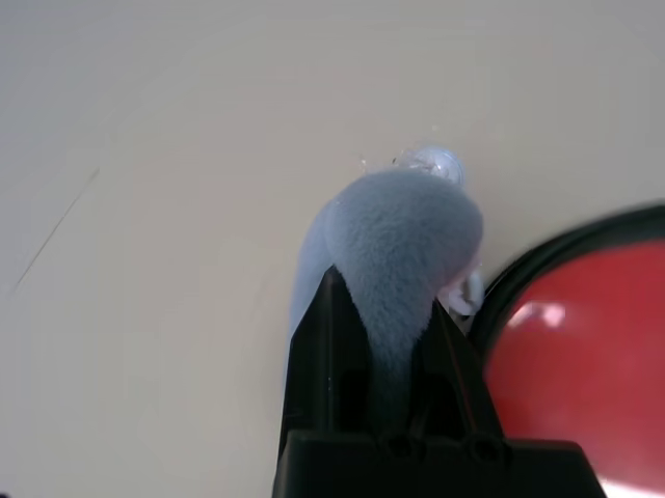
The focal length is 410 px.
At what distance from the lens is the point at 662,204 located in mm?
156

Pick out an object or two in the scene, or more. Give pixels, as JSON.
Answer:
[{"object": "grey-white pom-pom", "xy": [400, 243]}]
